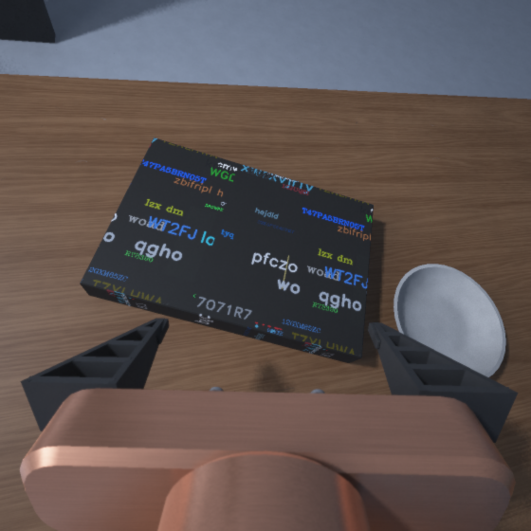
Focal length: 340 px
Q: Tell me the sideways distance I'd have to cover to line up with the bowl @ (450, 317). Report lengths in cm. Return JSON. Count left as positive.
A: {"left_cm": -15.7}
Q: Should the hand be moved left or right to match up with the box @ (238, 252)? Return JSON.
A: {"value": "left"}
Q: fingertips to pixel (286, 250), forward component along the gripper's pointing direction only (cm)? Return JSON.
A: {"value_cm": 9.9}
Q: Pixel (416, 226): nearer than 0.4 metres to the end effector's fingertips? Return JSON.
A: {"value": true}
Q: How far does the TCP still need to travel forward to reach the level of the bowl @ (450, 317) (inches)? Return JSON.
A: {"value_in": 4.1}
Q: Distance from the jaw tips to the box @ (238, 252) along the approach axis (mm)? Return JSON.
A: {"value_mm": 89}
